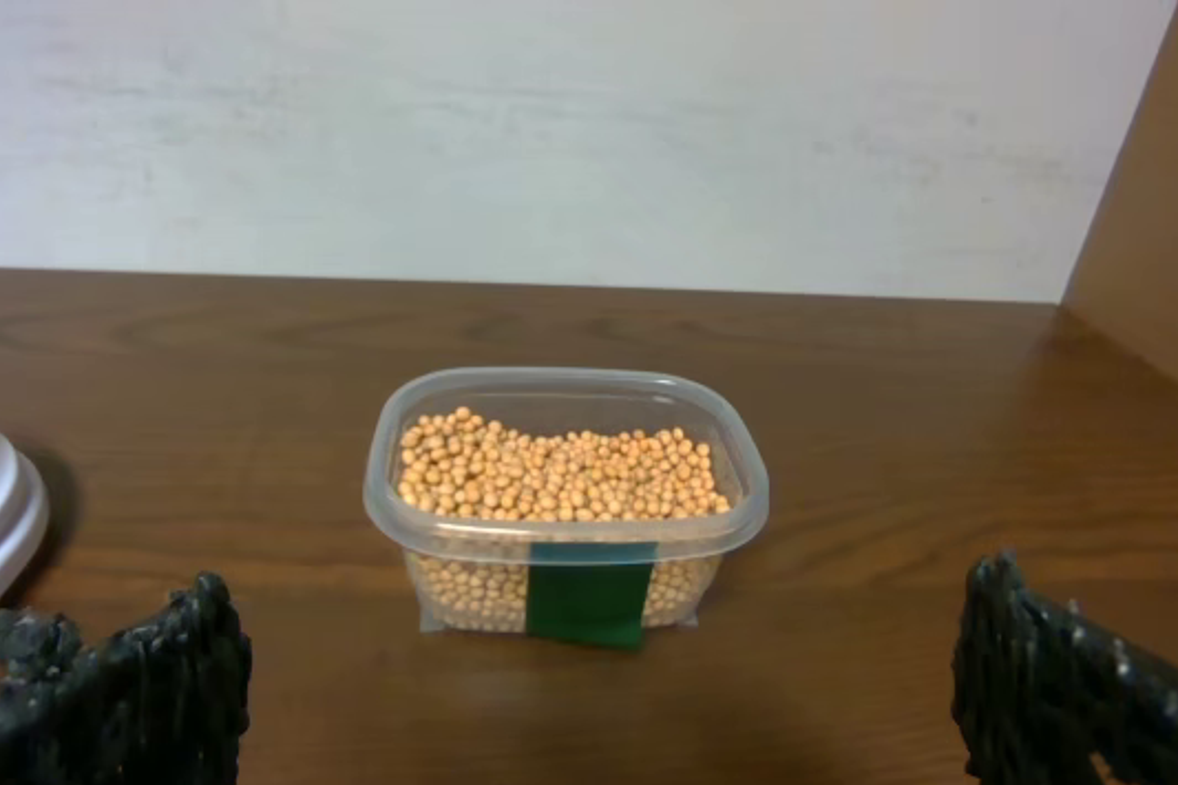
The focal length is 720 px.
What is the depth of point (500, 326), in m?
0.546
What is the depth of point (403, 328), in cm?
53.1
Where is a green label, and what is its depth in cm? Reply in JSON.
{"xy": [584, 598], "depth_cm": 27.8}
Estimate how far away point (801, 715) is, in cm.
27.7
